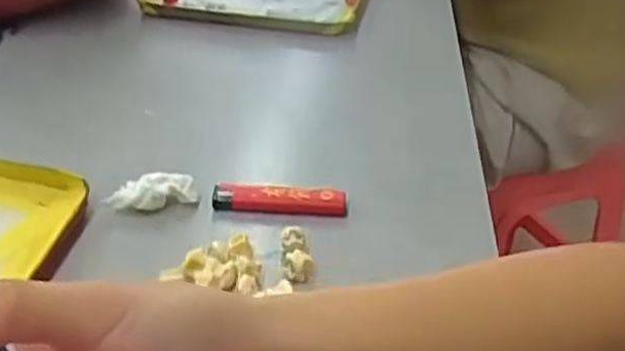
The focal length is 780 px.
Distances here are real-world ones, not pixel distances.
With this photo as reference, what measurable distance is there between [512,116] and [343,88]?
0.318 metres

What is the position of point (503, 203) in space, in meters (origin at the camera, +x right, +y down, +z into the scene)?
(0.257, 0.038, 1.071)

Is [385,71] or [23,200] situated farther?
[385,71]

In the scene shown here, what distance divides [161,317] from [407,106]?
1.782ft

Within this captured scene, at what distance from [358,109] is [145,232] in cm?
32.7

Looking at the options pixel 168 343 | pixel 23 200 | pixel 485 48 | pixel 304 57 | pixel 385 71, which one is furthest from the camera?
pixel 485 48

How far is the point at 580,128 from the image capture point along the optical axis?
1039 millimetres

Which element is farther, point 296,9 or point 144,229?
point 296,9

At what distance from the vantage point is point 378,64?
2.425 ft

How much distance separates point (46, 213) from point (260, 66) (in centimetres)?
26.8

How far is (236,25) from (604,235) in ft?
2.898

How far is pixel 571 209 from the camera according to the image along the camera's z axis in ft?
4.004

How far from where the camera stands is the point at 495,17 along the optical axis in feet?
3.181

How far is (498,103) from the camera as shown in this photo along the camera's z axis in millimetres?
971

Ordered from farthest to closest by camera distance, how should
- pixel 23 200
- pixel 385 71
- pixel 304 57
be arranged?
pixel 385 71 → pixel 304 57 → pixel 23 200

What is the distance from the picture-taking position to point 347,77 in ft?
2.312

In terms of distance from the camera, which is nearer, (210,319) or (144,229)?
(210,319)

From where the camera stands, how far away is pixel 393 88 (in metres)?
0.755

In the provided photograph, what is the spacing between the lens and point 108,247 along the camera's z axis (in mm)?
457

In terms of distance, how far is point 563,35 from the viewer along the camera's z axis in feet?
3.492

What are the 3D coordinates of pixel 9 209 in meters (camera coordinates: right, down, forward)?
(-0.175, 0.020, 0.445)

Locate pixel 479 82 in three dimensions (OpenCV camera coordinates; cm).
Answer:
(20.4, -11.3, 96.6)

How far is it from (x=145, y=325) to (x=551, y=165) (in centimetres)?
86.8
